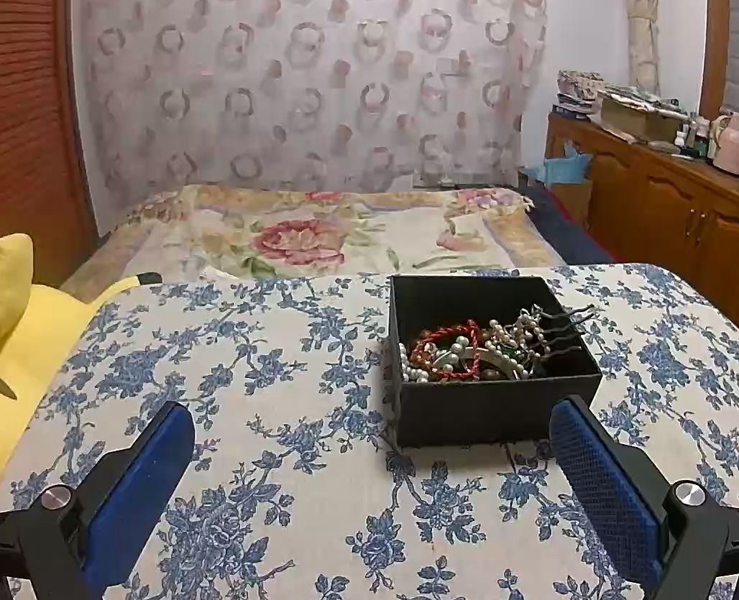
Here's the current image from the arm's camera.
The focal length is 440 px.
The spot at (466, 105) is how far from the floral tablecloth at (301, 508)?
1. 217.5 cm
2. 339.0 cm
1

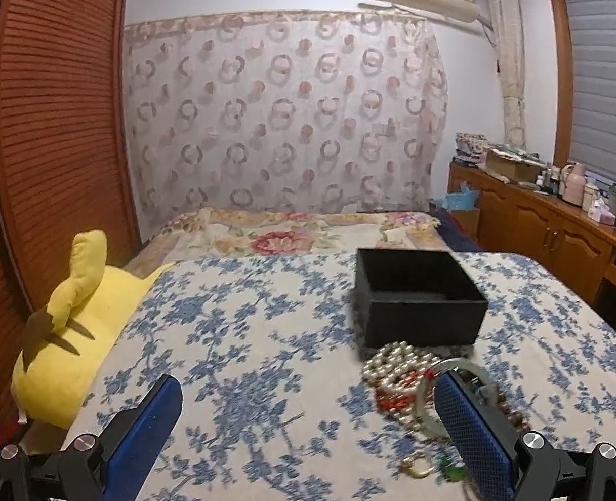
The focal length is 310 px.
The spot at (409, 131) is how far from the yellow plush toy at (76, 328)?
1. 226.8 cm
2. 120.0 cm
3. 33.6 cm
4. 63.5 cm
1

